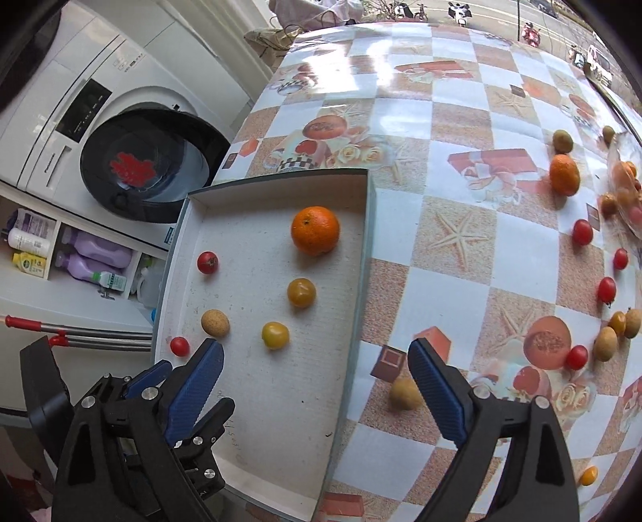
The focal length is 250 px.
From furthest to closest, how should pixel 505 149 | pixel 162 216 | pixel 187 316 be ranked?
pixel 162 216 > pixel 187 316 > pixel 505 149

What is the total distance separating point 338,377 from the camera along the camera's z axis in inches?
6.91

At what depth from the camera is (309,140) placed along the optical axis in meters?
0.244

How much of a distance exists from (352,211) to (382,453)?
0.658 ft

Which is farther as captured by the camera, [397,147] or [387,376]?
[397,147]

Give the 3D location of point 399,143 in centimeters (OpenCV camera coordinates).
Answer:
(8.1, -12.5, 20.2)

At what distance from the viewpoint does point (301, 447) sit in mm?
170

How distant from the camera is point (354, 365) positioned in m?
0.160

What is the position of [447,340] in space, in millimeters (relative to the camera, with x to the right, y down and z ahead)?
(95, 47, 154)

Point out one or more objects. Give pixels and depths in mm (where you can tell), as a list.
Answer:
- yellow tomato (275, 335): 183 mm
- mandarin (564, 175)
- longan (405, 394): 139 mm

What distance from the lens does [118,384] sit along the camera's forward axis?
0.150 metres

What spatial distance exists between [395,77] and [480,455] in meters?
0.350

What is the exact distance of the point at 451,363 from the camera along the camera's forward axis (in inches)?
5.87

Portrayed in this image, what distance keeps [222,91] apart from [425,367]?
1.319m

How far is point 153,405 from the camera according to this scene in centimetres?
6.0

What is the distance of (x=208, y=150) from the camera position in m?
0.500

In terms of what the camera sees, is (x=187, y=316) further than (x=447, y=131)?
Yes

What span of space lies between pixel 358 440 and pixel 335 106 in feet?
1.117
